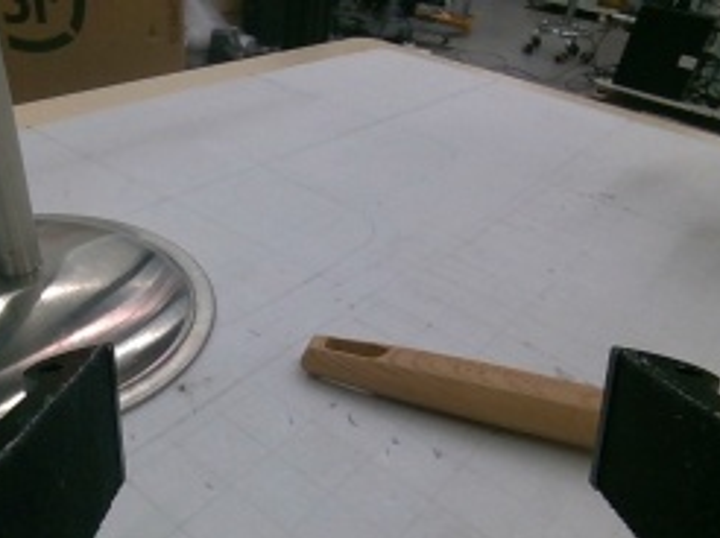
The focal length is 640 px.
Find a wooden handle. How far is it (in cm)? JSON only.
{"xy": [525, 402], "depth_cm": 20.7}
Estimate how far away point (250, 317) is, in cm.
25.3
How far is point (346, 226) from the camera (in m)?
0.326
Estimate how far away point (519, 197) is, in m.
0.382
